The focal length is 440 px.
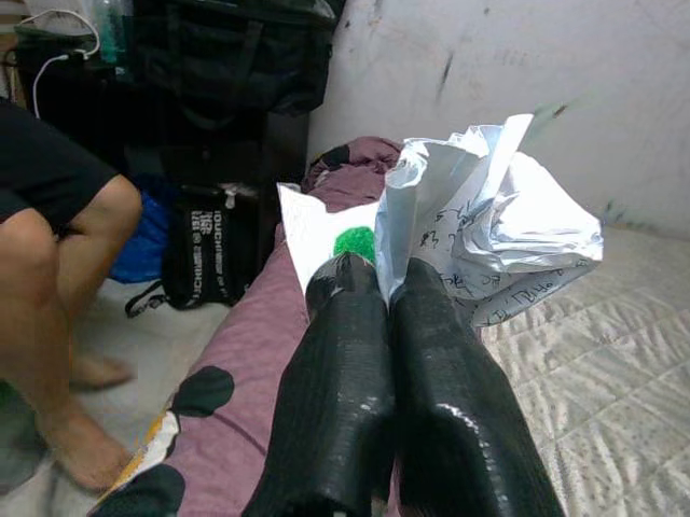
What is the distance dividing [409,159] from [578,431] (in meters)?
0.638

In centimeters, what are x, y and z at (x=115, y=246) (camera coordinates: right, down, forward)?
(-47.3, -2.1, 90.5)

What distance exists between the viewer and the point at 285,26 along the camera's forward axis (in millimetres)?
913

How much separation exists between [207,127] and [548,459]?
921 millimetres

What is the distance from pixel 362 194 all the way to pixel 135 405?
724 millimetres

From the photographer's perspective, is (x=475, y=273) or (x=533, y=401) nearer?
(x=475, y=273)

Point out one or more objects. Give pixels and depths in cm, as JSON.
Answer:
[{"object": "crumpled paper", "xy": [491, 233], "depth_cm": 11.3}]

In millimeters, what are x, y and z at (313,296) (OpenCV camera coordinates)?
(-6, 8, 85)

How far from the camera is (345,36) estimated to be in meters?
1.238

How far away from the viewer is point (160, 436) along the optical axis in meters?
0.485

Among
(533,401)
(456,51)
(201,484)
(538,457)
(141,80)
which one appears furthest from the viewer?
(456,51)

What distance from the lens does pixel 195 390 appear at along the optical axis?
0.540 metres

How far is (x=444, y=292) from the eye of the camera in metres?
0.081

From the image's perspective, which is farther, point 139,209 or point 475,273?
point 139,209

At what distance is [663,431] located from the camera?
2.016 ft

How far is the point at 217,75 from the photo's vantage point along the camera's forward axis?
95.3 centimetres

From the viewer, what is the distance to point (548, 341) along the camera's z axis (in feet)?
2.496

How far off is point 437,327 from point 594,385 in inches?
29.18
